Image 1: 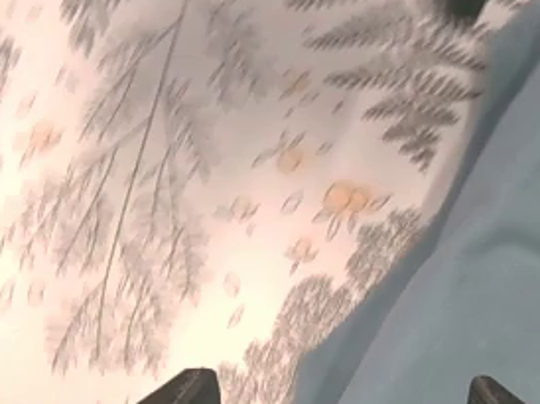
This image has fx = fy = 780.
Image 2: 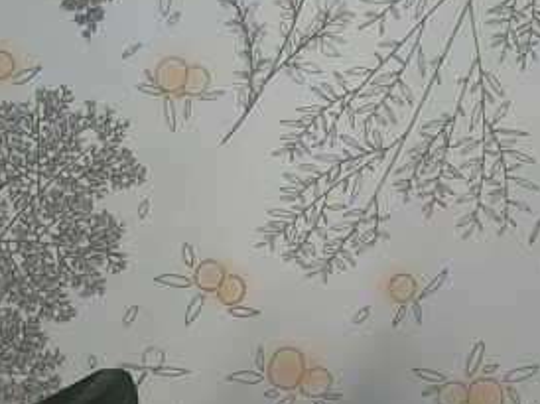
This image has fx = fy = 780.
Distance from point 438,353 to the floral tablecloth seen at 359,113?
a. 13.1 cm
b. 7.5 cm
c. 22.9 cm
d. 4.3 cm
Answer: b
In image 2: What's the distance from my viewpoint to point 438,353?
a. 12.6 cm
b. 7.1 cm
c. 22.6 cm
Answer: c
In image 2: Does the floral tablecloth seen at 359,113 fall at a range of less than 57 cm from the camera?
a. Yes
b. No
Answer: a
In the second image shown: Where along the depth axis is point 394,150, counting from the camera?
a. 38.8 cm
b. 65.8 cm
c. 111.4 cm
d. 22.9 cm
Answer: d
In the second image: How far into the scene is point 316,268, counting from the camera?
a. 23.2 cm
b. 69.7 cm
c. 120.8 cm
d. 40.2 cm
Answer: a
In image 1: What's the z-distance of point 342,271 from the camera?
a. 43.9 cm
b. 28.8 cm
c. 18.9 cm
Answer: b
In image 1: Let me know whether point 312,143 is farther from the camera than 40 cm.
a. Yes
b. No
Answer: b
